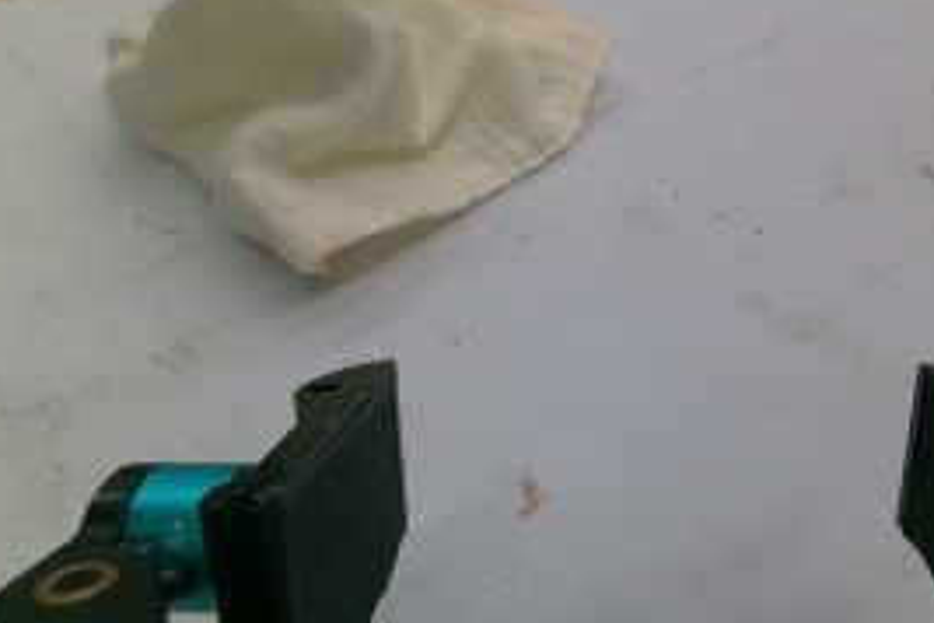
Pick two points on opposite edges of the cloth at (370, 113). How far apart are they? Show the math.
Real size ≈ 15.5 cm
Opposite edges: (124, 113), (582, 113)
Size in pixels = 582 - 124 = 458 px
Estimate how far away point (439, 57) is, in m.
0.254
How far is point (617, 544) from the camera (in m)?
0.174
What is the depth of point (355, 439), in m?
0.086
